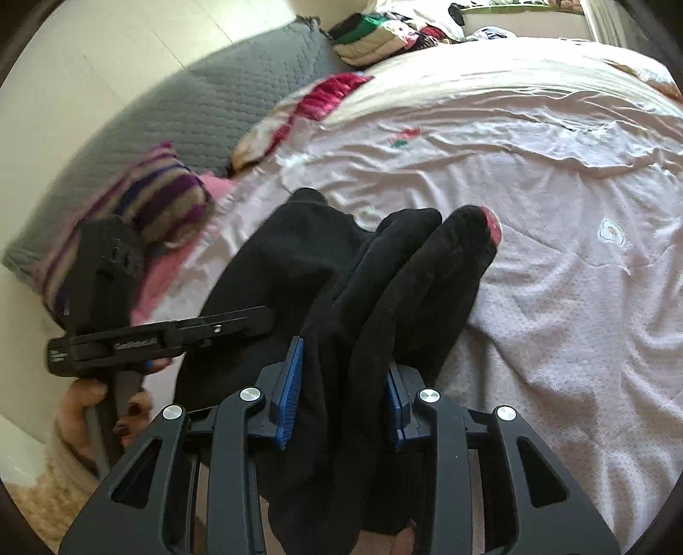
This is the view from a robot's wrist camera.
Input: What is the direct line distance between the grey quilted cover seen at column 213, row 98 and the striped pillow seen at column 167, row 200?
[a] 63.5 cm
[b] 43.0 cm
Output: a
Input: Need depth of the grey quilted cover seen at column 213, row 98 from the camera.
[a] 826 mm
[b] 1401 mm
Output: a
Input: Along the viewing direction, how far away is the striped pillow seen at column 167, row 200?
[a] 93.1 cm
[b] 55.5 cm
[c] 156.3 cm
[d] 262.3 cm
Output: b
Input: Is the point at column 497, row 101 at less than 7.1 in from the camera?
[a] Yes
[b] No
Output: b
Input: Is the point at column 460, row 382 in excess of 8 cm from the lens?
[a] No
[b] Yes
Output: b
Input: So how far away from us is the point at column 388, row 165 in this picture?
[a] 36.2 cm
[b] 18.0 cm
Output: a
